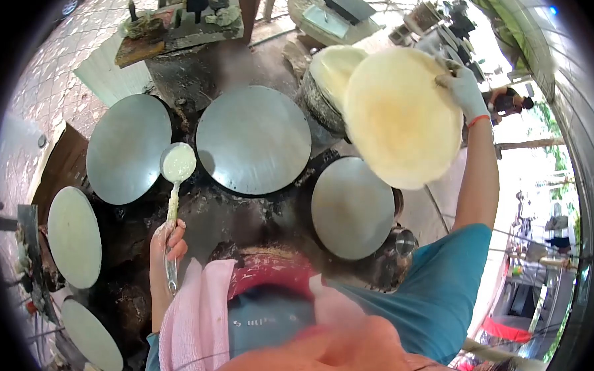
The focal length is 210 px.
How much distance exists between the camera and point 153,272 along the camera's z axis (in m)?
0.301

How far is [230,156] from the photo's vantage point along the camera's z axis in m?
0.613

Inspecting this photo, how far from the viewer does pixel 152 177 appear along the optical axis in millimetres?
521

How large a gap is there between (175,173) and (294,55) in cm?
144.2

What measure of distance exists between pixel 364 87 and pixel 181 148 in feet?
1.657

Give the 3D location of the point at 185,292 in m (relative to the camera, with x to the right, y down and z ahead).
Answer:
(-0.189, 0.174, 0.269)

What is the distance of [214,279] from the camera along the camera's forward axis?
0.301m

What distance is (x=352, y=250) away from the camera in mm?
714

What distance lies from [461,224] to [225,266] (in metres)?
0.436

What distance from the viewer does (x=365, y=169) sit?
761 millimetres

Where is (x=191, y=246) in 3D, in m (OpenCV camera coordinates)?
(-0.708, 0.390, 1.181)

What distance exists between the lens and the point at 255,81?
1.448 metres

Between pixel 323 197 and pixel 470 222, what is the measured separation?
475 millimetres

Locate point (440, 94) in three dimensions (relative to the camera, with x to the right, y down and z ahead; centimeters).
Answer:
(30.1, -20.4, 32.5)

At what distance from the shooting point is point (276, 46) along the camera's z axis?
1.494 m

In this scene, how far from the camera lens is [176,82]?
2.183ft

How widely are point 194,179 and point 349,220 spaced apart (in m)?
0.638
